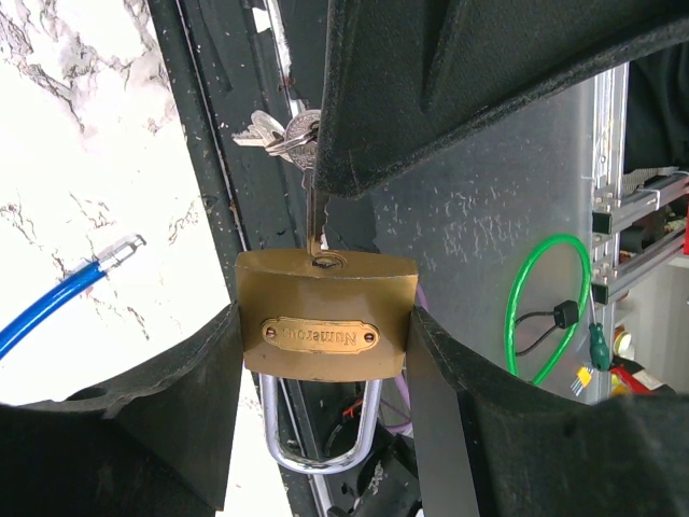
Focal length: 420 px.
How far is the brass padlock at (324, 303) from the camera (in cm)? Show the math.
True size ≈ 4.4 cm
Opposite edges: (322, 379), (327, 251)
Size in the image = √((327 - 322)² + (379 - 251)²) = 128 px
Depth = focal length × true size / size in the image = 420 × 4.4 / 128 = 14.4 cm
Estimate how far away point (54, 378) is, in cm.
28.6
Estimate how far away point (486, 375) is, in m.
0.085
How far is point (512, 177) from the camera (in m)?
0.501
